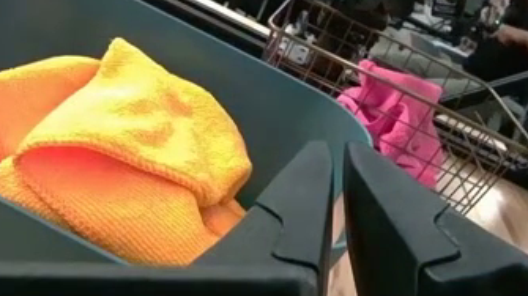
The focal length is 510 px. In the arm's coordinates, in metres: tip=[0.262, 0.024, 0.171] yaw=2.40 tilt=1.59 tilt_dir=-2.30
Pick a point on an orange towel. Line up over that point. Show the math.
Orange towel: pixel (90, 137)
Going straight down, the gripper lands: below the image
Offset right in the image ≈ -0.076 m
Offset up in the image ≈ 0.116 m
Image right, in the arm's axes = (cos(yaw), sin(yaw)) = (cos(2.40), sin(2.40)) = (-0.737, 0.675)
Image up, in the arm's axes = (-sin(yaw), cos(yaw)) = (-0.675, -0.737)
Move = offset right × image right + offset up × image up = -0.076 × (-0.737, 0.675) + 0.116 × (-0.675, -0.737) = (-0.022, -0.137) m
Goal = tip + move = (0.262, 0.024) + (-0.022, -0.137) = (0.240, -0.113) m
Length of the move = √((-0.022)² + (-0.137)²) = 0.139 m
Lined up to begin with (within 0.02 m)? 0.139 ≥ 0.02, so no
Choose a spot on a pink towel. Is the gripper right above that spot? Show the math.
Pink towel: pixel (394, 115)
Going straight down, the gripper lands: below the image
Offset right in the image ≈ 0.148 m
Offset up in the image ≈ 0.398 m
Image right, in the arm's axes = (cos(yaw), sin(yaw)) = (cos(2.40), sin(2.40)) = (-0.737, 0.675)
Image up, in the arm's axes = (-sin(yaw), cos(yaw)) = (-0.675, -0.737)
Move = offset right × image right + offset up × image up = 0.148 × (-0.737, 0.675) + 0.398 × (-0.675, -0.737) = (-0.378, -0.193) m
Goal = tip + move = (0.262, 0.024) + (-0.378, -0.193) = (-0.116, -0.169) m
Length of the move = √((-0.378)² + (-0.193)²) = 0.424 m
Lined up (within 0.02 m)? 0.424 ≥ 0.02, so no
